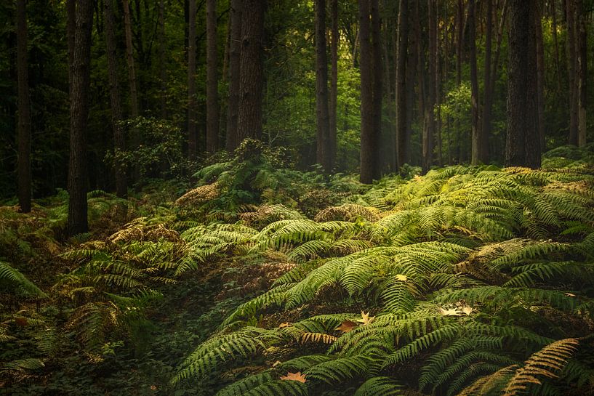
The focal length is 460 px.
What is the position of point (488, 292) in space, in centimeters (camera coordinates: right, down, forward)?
(156, 77, 379)

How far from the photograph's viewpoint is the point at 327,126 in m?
18.1

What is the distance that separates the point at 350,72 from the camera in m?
31.9

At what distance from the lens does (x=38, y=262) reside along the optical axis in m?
7.57

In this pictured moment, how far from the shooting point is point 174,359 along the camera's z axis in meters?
4.51

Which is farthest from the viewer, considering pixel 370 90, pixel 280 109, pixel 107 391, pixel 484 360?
pixel 280 109

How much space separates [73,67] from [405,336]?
8020 mm

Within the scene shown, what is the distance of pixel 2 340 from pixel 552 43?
35.3 m

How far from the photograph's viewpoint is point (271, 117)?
20.9 m

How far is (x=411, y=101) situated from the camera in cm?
3341

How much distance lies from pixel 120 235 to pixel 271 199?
8.93 feet

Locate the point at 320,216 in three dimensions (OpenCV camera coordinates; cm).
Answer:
(36, 29, 711)

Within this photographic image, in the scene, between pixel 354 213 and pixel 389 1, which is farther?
pixel 389 1

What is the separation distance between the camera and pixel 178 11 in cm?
2522

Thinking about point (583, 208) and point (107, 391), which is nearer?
point (107, 391)

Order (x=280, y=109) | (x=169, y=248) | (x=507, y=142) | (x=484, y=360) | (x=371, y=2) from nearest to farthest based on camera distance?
(x=484, y=360) → (x=169, y=248) → (x=507, y=142) → (x=371, y=2) → (x=280, y=109)

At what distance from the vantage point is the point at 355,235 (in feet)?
20.2

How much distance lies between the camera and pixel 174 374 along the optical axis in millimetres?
4105

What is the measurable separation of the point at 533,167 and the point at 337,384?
779cm

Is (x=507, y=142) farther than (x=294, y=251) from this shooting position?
Yes

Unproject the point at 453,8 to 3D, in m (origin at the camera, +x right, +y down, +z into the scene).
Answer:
(11.64, -14.14, 34.47)

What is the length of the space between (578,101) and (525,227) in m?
20.9

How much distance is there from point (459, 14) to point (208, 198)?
21.7 m
